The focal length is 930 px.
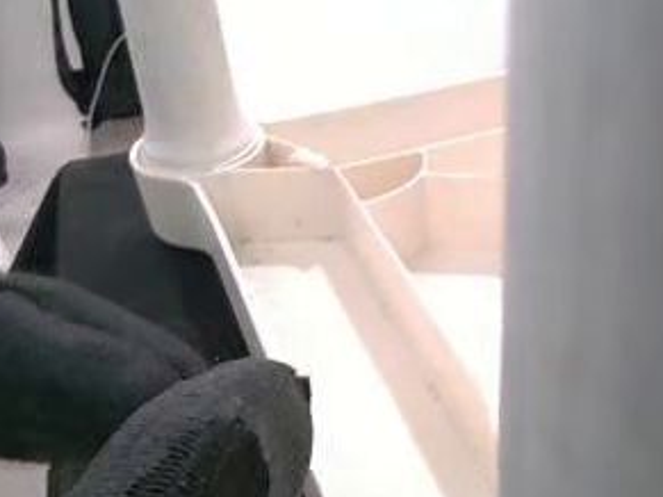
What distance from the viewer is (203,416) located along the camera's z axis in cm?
8.5

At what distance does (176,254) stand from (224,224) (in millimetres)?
37

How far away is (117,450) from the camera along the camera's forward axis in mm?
80

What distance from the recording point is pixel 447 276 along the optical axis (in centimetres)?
36.6

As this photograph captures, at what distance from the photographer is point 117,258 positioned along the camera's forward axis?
403mm

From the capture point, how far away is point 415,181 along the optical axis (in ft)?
1.249

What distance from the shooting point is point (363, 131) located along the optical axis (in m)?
0.424

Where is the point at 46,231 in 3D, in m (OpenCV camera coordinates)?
(-0.125, -0.007, 0.434)

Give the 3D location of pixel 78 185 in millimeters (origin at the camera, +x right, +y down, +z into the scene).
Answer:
(-116, -28, 454)

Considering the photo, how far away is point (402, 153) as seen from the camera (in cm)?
39.3

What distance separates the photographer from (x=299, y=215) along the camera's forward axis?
1.256ft

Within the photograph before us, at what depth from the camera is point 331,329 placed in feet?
1.079

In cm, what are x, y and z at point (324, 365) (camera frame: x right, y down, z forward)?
(-0.2, 3.9, 31.0)
